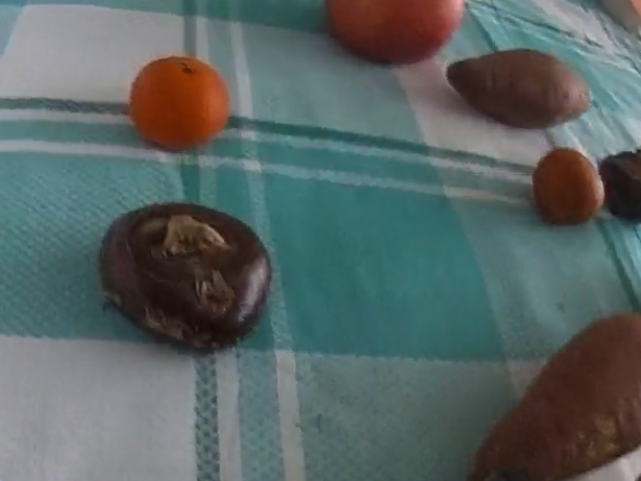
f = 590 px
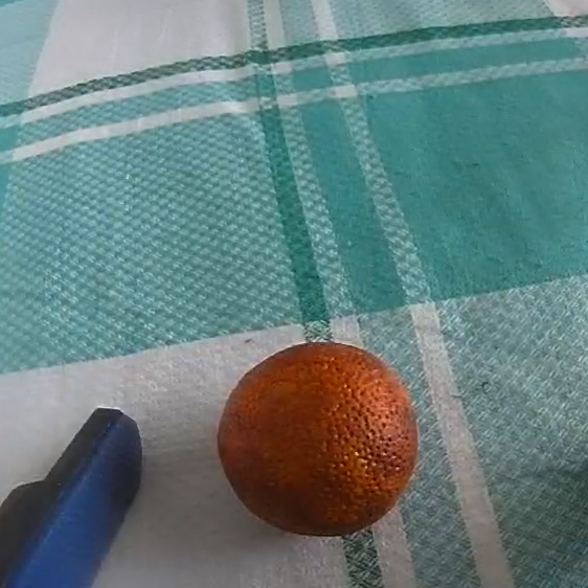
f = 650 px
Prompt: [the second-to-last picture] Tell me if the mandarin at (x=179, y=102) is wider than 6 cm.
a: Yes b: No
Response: b

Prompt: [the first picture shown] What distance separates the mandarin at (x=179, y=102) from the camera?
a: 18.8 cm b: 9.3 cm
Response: a

